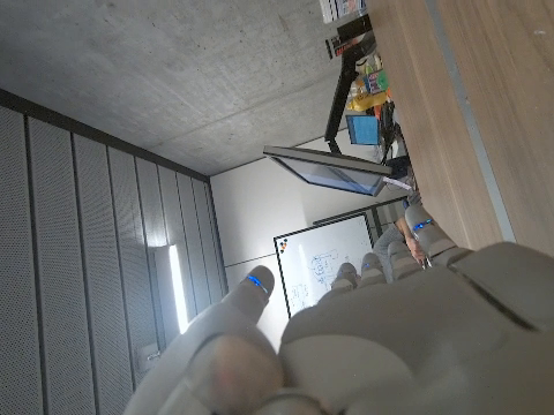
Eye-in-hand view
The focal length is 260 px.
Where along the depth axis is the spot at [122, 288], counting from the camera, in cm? 162.1 centimeters.
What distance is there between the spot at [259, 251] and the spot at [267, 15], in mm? 1773 millimeters.
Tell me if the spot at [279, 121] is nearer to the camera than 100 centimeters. No.
